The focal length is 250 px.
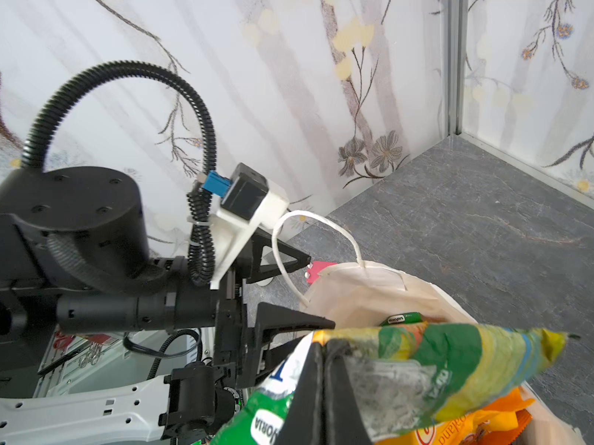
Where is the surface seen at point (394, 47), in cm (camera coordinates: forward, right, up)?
(50.5, 20.8, 35.0)

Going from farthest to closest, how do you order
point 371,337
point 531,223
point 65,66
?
point 531,223
point 65,66
point 371,337

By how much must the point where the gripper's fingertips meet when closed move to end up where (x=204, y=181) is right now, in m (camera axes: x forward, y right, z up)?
(0.100, -0.077, 0.076)

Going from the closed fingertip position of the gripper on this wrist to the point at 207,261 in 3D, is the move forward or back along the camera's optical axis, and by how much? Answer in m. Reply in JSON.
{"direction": "forward", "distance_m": 0.110}

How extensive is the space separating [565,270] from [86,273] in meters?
0.605

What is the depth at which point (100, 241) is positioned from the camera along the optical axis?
166mm

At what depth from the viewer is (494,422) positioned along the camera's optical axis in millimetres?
201

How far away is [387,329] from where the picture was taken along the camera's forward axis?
10.0 centimetres

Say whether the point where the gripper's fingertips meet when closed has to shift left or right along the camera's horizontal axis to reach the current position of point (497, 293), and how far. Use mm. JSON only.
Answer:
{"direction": "right", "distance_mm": 333}

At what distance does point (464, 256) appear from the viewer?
454 mm

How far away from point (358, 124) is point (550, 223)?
1.399 ft

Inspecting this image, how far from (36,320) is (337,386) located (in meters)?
0.222

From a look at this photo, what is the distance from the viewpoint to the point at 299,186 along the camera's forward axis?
0.648 metres

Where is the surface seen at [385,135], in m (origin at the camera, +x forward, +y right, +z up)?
(0.631, 0.234, 0.215)

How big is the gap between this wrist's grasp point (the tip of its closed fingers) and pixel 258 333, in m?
0.105

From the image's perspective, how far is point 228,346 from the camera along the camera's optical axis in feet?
0.706

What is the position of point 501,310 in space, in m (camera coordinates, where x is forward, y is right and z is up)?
(0.383, 0.336, -0.135)

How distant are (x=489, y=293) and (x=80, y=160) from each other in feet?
2.415

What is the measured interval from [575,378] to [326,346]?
17.78 inches

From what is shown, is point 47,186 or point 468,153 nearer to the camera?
point 47,186

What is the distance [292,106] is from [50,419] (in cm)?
55.4

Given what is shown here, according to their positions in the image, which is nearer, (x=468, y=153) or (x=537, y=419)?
(x=537, y=419)

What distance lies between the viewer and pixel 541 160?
19.12 inches

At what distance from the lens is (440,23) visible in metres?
0.498

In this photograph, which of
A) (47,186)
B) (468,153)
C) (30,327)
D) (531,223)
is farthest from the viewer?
(468,153)

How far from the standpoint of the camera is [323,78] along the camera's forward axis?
505 millimetres
